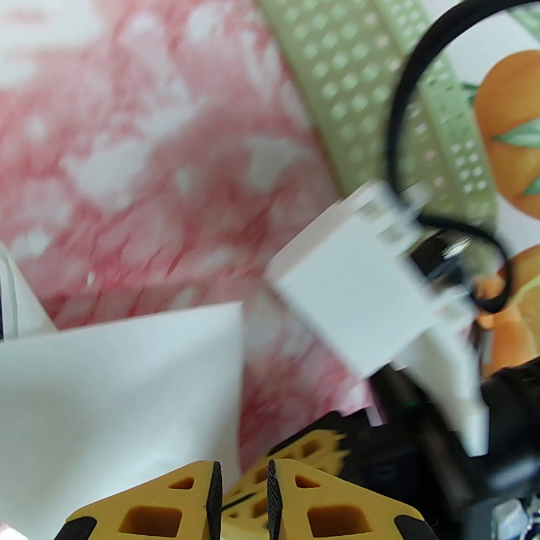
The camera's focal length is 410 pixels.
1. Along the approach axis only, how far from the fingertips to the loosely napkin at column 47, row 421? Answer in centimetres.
1.7 centimetres in the pointing direction.
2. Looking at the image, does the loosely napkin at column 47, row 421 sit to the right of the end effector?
No
